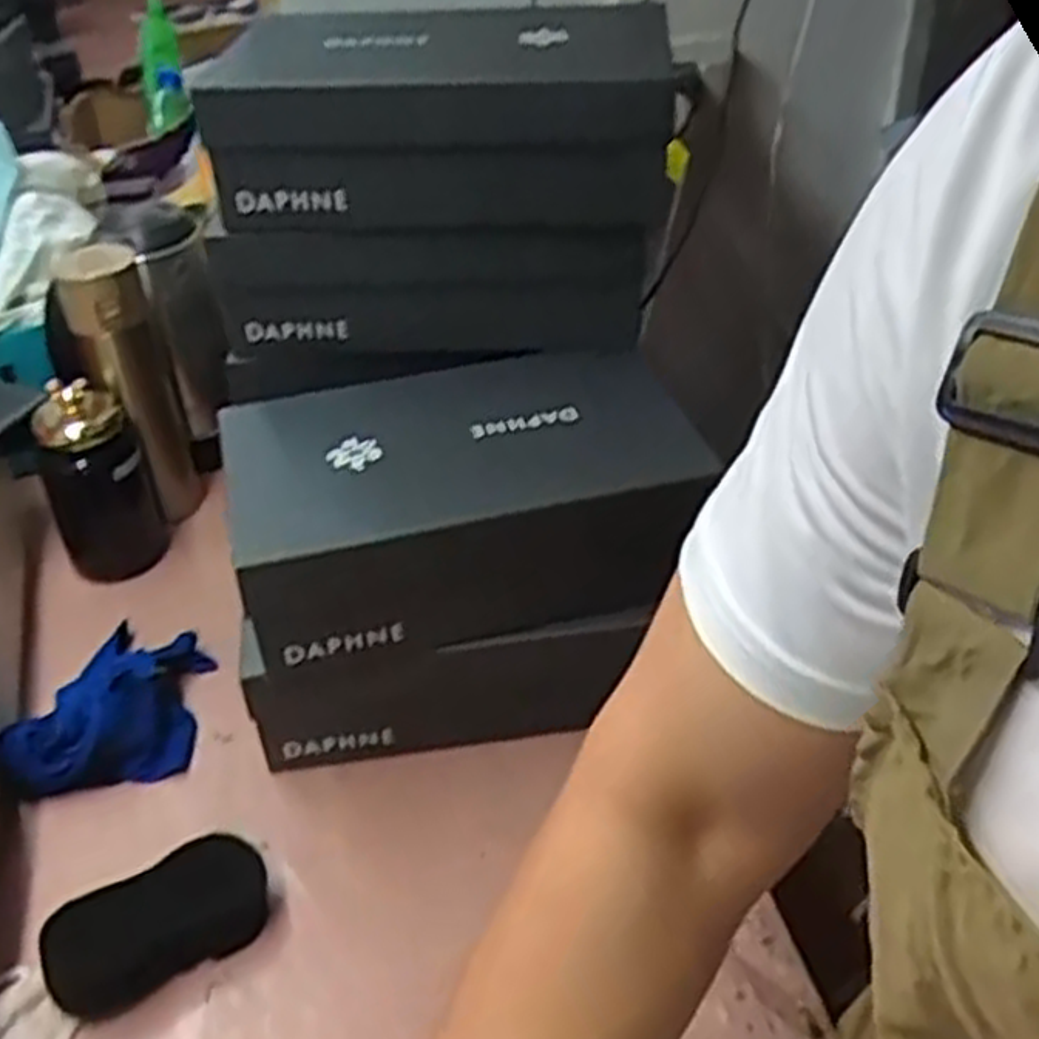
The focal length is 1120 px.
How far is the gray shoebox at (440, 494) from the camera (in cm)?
74.0
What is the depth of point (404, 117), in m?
0.725
